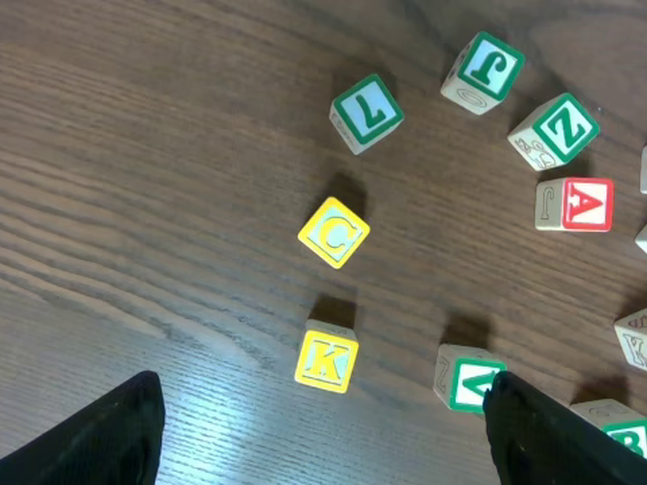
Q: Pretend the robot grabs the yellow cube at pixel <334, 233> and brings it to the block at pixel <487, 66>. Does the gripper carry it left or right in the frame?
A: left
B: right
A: B
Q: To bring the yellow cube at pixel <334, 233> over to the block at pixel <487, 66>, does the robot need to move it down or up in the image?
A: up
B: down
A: A
